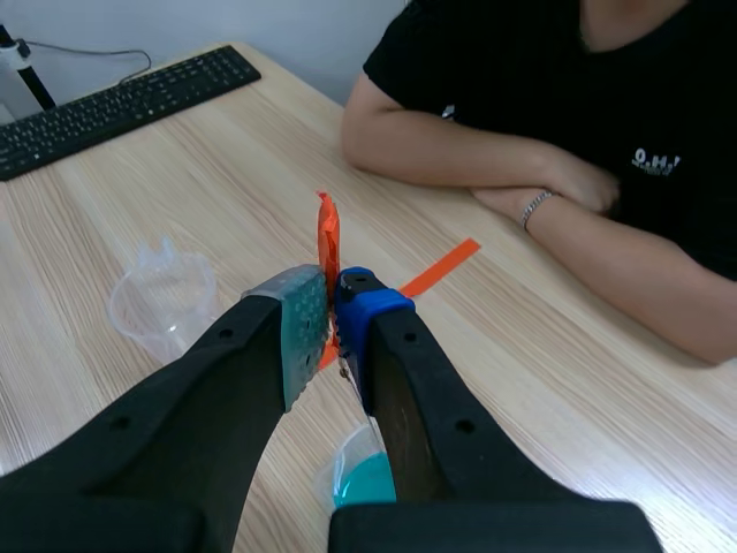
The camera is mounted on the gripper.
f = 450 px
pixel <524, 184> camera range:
52.9cm
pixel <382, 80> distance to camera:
53.2cm
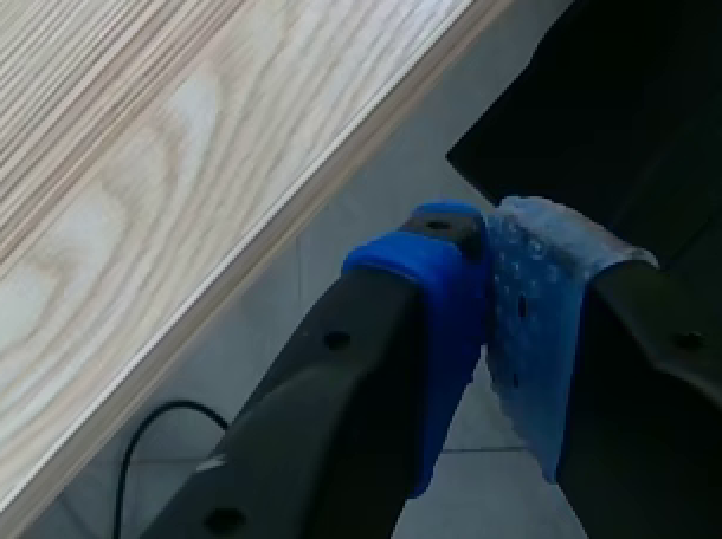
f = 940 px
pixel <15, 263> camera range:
20.0cm
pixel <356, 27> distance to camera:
18.4cm
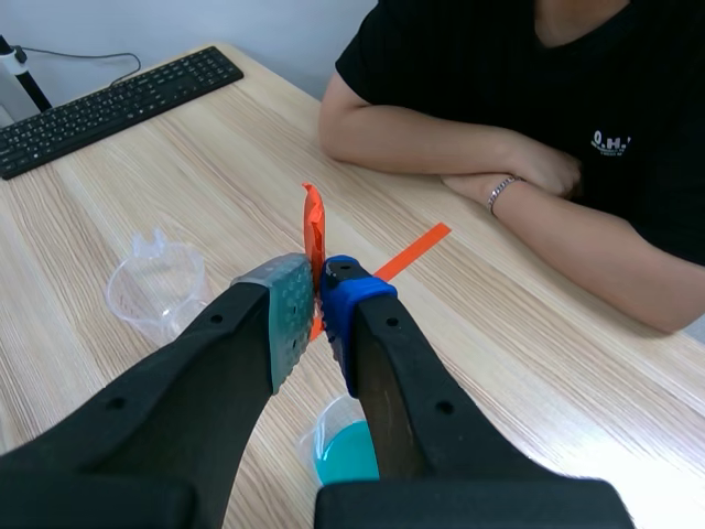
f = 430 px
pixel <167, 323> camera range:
40.5cm
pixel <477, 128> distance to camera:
54.1cm
